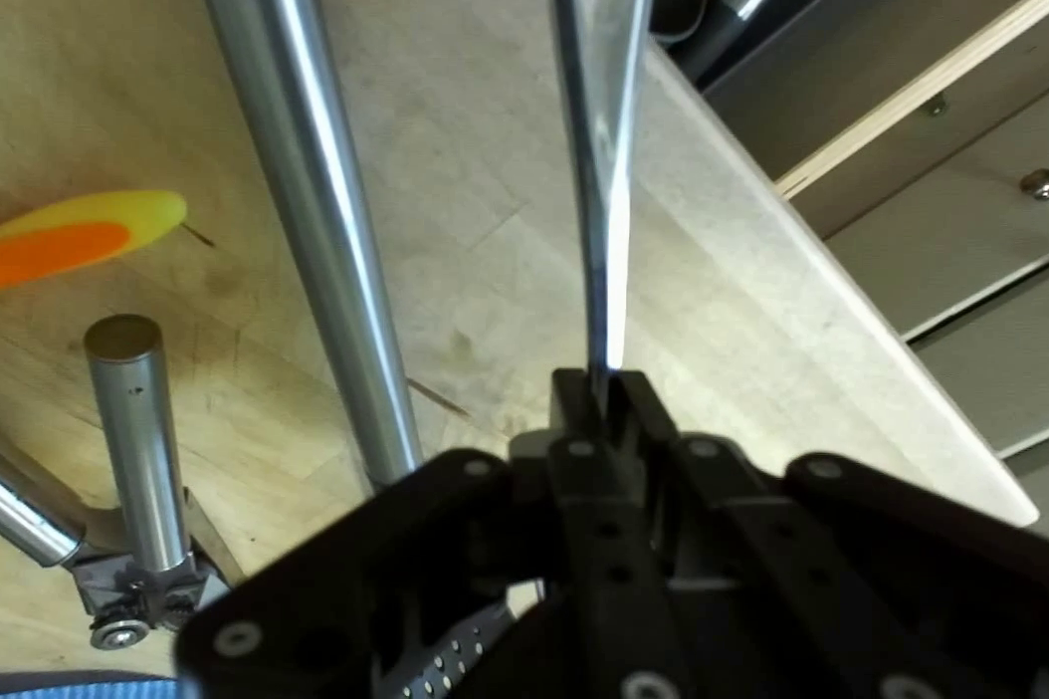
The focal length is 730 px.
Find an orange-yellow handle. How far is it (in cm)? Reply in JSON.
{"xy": [30, 251], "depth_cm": 18.0}
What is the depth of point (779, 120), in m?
0.32
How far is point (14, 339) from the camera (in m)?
0.22
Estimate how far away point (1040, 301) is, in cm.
78.5
